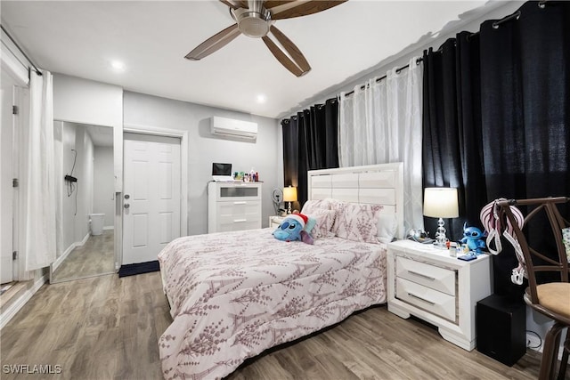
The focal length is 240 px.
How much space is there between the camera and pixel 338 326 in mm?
2020

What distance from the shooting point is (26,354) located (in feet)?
5.45

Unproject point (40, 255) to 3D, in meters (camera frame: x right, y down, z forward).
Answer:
(-2.69, 0.73, 2.64)

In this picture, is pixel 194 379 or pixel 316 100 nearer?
pixel 194 379

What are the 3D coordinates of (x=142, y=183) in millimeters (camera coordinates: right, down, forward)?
(-2240, -98, 3762)

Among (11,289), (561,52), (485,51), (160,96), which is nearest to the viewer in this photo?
(561,52)

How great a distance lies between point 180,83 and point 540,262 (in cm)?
412

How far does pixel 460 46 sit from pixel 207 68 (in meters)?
2.60

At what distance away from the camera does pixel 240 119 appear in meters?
4.54

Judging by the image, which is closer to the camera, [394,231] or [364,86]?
[394,231]

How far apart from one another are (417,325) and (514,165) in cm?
147

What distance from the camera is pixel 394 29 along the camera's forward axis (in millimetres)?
2230

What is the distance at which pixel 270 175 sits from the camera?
4.89 metres

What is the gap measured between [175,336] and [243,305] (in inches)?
16.0

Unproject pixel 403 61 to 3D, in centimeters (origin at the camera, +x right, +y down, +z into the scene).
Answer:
(131, -143, 267)

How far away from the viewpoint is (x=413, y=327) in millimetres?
1979

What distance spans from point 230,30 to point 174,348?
207 cm

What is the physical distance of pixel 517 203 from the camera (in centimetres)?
122

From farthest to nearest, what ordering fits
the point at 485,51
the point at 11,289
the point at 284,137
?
the point at 284,137 → the point at 11,289 → the point at 485,51

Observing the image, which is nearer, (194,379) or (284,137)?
(194,379)

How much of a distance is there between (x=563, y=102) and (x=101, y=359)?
350cm

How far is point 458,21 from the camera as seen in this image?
2.13 metres

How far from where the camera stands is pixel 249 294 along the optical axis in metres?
1.58
